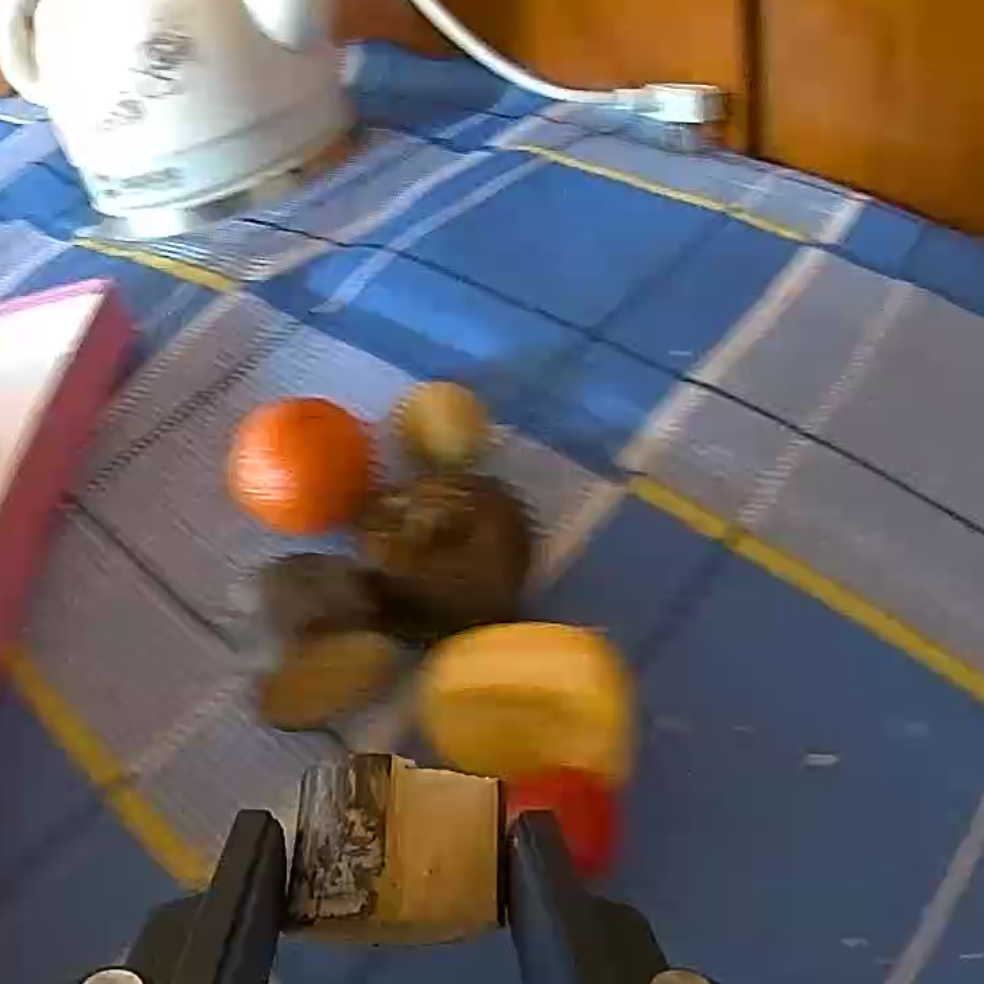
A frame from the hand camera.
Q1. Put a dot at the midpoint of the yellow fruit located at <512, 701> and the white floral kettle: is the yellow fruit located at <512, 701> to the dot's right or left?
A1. Right

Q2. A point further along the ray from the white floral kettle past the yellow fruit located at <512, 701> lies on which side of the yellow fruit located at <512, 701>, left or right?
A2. Right

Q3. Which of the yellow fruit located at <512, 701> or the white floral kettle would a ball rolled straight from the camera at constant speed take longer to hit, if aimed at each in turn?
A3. The white floral kettle

